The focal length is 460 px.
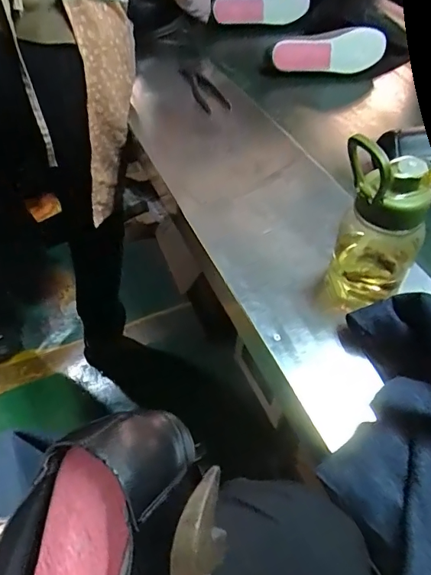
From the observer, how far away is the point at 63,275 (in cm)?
160.3

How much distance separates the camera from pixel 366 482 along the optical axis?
39.2cm

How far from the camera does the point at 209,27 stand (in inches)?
43.84

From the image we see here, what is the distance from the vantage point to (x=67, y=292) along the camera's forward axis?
1.450 m

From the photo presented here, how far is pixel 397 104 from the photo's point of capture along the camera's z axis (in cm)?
109.6

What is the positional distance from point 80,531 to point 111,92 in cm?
65.8

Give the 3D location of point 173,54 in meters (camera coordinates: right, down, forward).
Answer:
(-0.100, -0.560, 1.101)

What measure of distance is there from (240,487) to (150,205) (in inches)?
56.84

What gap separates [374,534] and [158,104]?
1.168 metres

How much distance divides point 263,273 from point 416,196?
8.29 inches

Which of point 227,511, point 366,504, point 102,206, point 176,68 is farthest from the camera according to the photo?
point 176,68

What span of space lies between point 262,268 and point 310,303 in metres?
0.077

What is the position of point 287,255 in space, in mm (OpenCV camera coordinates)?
(99, -44, 626)

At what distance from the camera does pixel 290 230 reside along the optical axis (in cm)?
65.3

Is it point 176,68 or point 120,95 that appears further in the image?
point 176,68

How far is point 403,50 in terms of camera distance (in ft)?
3.489

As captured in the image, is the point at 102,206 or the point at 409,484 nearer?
the point at 409,484

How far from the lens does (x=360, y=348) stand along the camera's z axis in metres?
0.507

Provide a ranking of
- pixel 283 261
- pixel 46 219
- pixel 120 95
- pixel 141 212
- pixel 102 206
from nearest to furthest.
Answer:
pixel 283 261 → pixel 120 95 → pixel 102 206 → pixel 46 219 → pixel 141 212

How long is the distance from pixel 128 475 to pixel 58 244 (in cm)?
144.8

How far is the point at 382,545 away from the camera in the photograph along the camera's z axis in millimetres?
373

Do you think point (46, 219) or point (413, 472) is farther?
point (46, 219)

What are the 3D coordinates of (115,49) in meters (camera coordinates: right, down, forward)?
(-0.153, -0.365, 0.701)
